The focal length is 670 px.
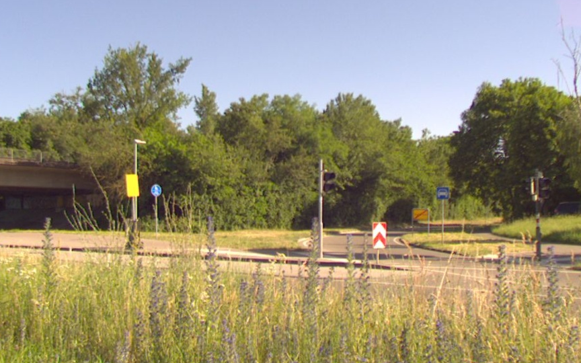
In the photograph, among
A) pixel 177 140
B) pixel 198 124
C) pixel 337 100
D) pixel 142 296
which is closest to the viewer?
pixel 142 296

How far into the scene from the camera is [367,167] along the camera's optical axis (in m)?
74.8

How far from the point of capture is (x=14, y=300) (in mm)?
6777

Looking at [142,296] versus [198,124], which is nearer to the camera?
[142,296]

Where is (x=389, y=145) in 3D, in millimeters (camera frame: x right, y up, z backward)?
(11571, 4063, -80134)

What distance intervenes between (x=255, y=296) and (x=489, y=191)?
62.9m

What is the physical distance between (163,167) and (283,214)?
1246cm

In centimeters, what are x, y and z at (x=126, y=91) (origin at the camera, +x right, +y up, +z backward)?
(-1530, 811, -6155)

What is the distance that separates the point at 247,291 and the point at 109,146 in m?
56.3

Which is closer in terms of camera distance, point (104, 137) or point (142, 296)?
point (142, 296)

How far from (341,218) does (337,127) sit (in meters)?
9.60

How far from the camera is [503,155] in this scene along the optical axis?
206 feet

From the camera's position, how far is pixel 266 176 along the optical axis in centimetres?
6599

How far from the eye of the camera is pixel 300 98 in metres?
72.6

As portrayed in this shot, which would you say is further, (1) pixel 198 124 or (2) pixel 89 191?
(1) pixel 198 124

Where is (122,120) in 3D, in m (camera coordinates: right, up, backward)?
(-15.04, 5.24, -59.00)

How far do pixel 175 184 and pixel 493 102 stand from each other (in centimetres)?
3074

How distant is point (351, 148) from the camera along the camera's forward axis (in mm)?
74319

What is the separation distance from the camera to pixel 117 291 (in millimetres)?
6638

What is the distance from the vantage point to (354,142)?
7705 cm

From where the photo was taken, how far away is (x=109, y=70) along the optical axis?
6002cm

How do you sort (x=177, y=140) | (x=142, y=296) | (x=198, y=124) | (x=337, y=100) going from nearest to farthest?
(x=142, y=296) < (x=177, y=140) < (x=198, y=124) < (x=337, y=100)

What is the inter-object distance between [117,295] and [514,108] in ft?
200
